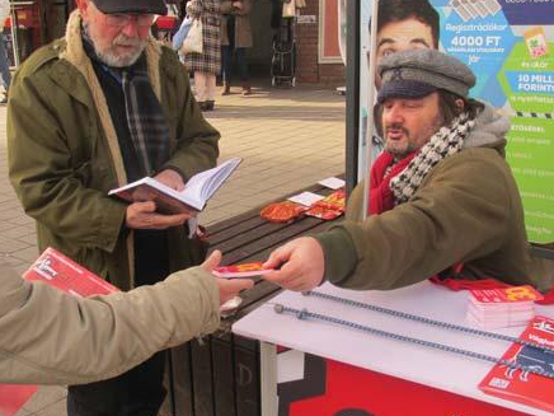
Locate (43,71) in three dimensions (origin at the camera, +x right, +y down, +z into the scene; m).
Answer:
(-0.72, -0.42, 2.35)

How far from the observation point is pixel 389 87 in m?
2.10

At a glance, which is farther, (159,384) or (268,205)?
(268,205)

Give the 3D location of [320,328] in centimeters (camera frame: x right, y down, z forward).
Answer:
(11, 30, 188)

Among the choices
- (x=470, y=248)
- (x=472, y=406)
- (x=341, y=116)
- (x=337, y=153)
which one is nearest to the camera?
(x=472, y=406)

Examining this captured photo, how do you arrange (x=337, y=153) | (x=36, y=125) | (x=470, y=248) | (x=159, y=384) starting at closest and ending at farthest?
(x=470, y=248), (x=36, y=125), (x=159, y=384), (x=337, y=153)

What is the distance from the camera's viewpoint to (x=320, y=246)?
1.81 metres

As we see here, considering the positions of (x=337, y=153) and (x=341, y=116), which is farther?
(x=341, y=116)

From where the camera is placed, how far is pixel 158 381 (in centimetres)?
273

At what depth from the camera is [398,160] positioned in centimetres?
222

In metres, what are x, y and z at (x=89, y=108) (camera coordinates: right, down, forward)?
(-0.58, -0.31, 2.36)

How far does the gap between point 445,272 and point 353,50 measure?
206cm

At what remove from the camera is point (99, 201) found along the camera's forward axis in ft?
7.64

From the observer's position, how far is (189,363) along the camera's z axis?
334 cm

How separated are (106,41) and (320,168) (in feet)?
17.1

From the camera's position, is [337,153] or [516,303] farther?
[337,153]

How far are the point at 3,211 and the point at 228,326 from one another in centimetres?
394

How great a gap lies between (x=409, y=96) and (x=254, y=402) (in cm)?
159

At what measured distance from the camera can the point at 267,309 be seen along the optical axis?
200 cm

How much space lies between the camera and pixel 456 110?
2128 millimetres

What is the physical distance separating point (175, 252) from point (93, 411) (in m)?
0.61

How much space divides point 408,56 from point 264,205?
2719mm

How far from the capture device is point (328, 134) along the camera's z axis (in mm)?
9161
